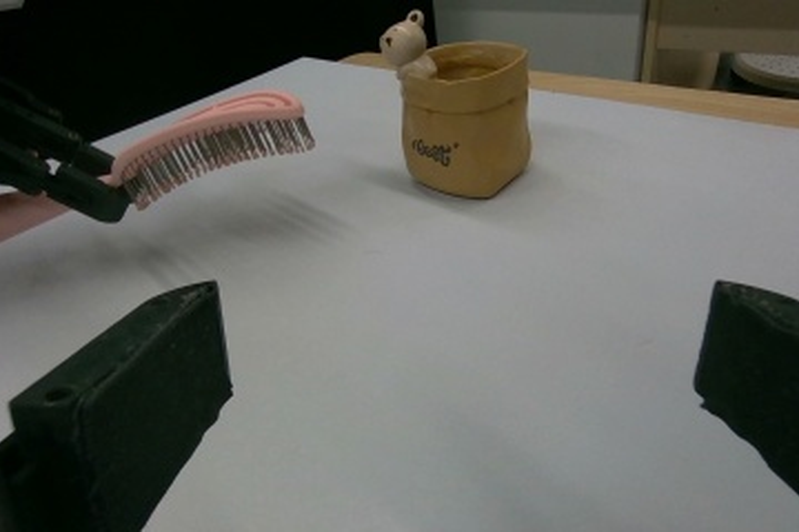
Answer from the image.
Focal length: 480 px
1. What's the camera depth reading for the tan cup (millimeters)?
About 273 millimetres
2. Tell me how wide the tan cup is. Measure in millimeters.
About 76 millimetres
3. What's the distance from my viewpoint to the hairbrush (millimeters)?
About 274 millimetres
